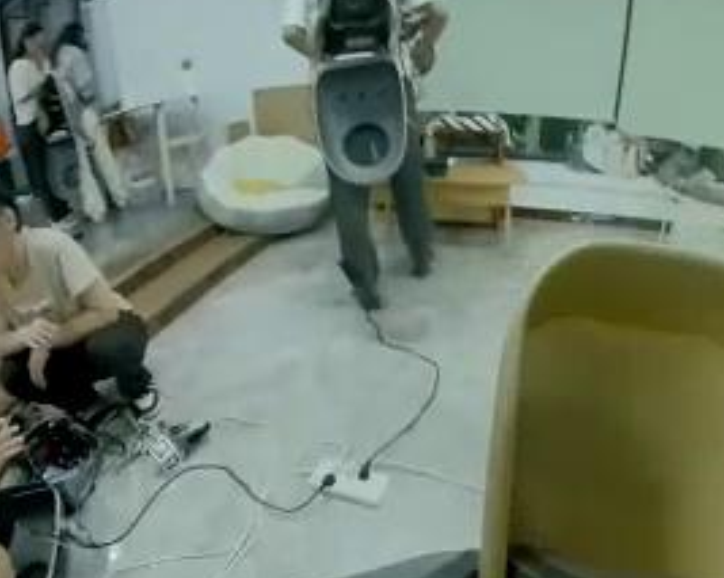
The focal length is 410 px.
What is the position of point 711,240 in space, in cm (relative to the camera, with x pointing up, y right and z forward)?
(38.1, 211.6, 191.6)

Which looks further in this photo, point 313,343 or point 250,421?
point 313,343

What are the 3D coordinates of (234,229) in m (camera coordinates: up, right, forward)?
(0.404, -0.867, 2.894)

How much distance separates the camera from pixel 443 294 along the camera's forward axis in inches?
81.23

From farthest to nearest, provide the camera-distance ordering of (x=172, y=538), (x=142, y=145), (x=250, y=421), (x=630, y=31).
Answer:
(x=142, y=145), (x=630, y=31), (x=250, y=421), (x=172, y=538)

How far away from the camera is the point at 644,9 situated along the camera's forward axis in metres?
2.16

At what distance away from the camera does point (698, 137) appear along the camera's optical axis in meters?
2.37

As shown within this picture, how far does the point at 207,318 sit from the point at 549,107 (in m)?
2.65

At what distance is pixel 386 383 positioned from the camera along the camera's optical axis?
152.6 cm

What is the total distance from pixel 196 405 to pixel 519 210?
8.106 ft

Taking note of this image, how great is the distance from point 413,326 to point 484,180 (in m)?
1.08

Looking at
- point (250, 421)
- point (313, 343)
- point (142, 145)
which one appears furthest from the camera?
point (142, 145)

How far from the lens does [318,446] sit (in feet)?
4.31

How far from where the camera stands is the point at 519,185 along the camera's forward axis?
2.28 metres

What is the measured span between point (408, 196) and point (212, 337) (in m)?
1.14

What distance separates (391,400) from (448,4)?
8.966ft

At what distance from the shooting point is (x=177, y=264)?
2514 mm

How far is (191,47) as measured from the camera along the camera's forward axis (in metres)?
3.21

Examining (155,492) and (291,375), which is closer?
(155,492)

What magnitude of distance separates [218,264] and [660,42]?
331.2 cm

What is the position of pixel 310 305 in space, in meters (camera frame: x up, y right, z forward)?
(-0.080, -0.261, 2.143)

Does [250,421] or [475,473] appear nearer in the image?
[475,473]

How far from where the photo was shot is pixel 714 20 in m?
1.96
